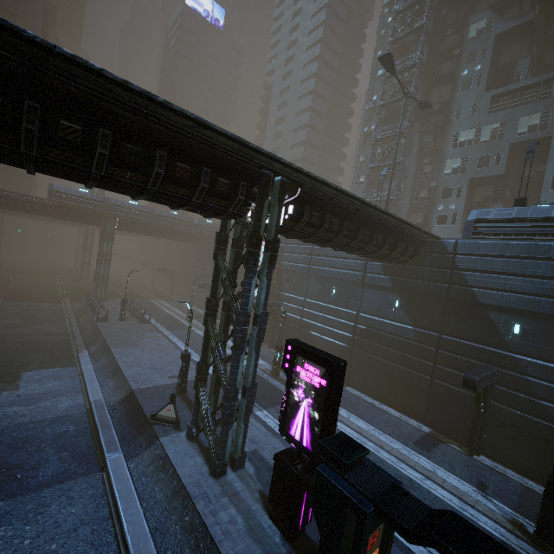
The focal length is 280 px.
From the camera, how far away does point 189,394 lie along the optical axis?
1697 centimetres

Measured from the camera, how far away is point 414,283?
18.9m

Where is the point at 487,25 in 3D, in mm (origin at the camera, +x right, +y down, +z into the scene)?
(22626, -26993, 29734)

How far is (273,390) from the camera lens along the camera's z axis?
19.2m

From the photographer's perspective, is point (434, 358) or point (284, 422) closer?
point (284, 422)

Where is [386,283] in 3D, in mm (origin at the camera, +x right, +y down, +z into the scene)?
(8079, 479, 20438)

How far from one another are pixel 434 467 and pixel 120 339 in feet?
80.3

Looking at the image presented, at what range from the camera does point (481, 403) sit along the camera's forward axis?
48.4 feet

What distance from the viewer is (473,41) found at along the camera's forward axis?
1202 inches

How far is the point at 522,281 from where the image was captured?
14.7 m

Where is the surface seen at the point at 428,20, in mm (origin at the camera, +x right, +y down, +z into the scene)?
(17723, -30113, 32500)

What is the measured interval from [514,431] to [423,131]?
3265cm

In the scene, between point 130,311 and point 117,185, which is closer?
point 117,185

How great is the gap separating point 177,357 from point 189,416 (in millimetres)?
8720

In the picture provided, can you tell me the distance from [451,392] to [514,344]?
4392 millimetres

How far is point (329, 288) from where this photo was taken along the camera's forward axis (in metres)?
24.7

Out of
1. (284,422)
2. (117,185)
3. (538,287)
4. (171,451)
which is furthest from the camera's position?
(538,287)

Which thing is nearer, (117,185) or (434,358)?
(117,185)

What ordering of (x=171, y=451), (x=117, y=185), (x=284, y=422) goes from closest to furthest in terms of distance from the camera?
1. (x=117, y=185)
2. (x=284, y=422)
3. (x=171, y=451)

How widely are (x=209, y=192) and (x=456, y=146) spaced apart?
33429 millimetres

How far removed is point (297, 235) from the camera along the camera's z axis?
12.9 m

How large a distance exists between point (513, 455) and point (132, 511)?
59.2ft

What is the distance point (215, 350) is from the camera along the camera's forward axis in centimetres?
1179
